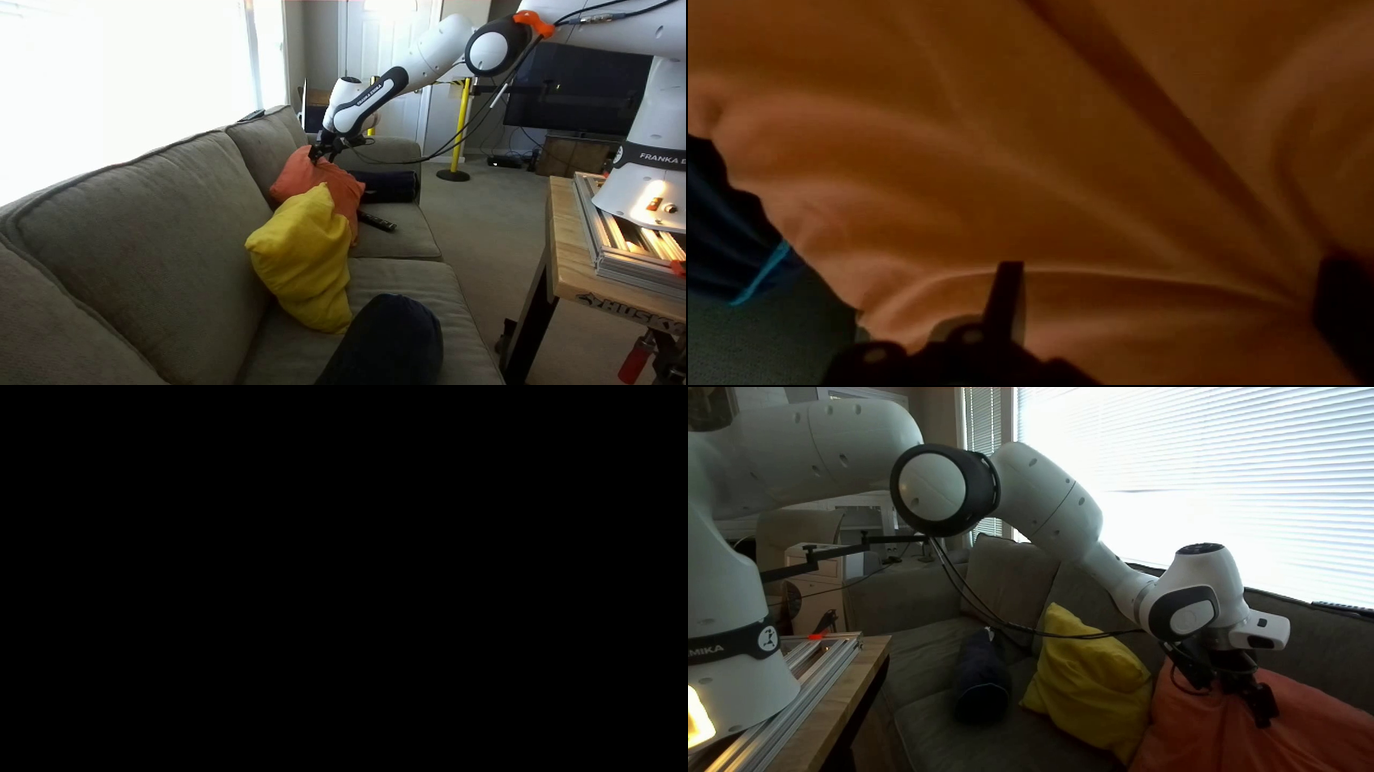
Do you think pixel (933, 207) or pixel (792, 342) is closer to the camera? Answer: Pixel (933, 207)
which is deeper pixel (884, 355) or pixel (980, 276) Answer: Pixel (980, 276)
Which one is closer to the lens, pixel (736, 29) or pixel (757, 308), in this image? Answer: Pixel (736, 29)
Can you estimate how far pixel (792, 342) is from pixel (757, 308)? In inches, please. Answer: 1.6 inches
